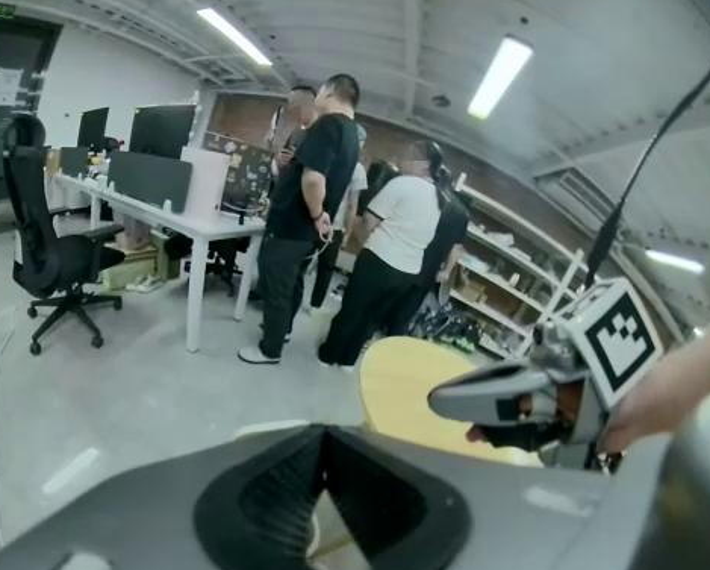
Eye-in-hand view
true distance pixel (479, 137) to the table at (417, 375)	397 centimetres
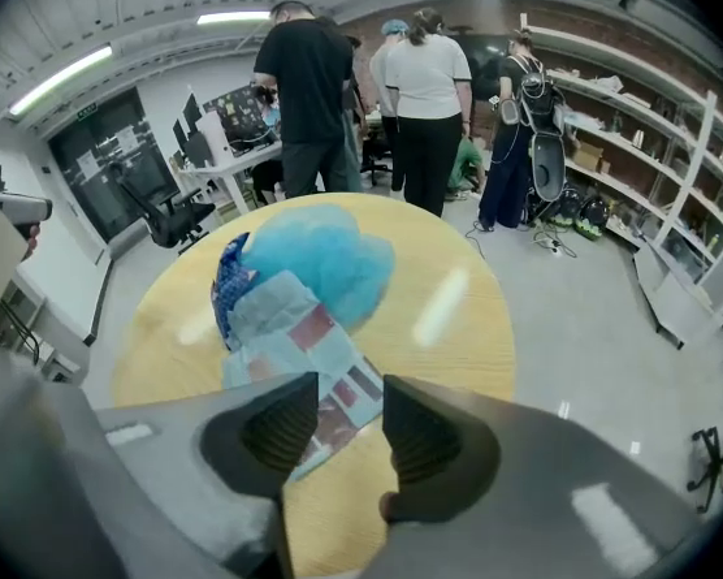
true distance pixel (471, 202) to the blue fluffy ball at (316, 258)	218 centimetres
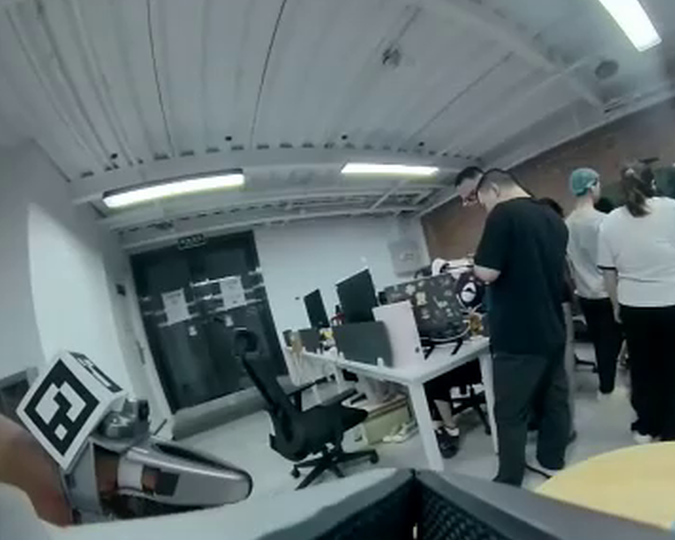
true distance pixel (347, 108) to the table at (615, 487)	308 centimetres
